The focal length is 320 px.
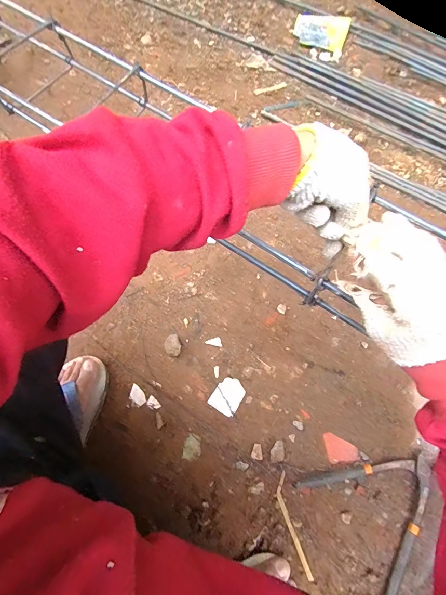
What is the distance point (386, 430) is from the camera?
529mm

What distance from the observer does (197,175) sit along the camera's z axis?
0.209 metres

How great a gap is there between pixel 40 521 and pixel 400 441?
530 mm

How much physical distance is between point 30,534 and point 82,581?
35 mm

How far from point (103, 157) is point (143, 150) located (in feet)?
0.081

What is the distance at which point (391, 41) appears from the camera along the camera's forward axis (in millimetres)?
831

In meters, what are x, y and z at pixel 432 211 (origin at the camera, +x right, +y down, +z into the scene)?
(0.435, -0.178, 0.662)

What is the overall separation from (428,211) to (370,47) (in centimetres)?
49.2

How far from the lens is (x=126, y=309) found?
61.0cm

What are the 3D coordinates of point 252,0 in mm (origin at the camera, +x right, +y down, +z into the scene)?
(79, -819, 872)

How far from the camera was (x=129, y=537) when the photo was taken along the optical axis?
0.676 feet

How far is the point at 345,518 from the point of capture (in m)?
0.487

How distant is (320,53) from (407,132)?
321 millimetres

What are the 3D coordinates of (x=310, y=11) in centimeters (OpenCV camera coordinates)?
(23.6, -77.6, 86.0)

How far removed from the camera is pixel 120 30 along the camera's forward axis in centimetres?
83.8

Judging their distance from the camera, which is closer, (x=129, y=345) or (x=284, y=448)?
(x=284, y=448)

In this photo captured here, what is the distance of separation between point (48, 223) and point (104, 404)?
0.462 meters

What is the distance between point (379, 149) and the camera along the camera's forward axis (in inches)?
28.43

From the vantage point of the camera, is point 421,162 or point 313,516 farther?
point 421,162

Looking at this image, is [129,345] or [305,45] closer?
[129,345]

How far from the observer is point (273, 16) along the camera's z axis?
85.8 cm

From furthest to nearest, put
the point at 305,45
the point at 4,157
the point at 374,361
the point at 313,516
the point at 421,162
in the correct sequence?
the point at 305,45 > the point at 421,162 > the point at 374,361 > the point at 313,516 > the point at 4,157

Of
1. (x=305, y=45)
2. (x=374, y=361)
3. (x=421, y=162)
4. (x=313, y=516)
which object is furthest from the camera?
(x=305, y=45)
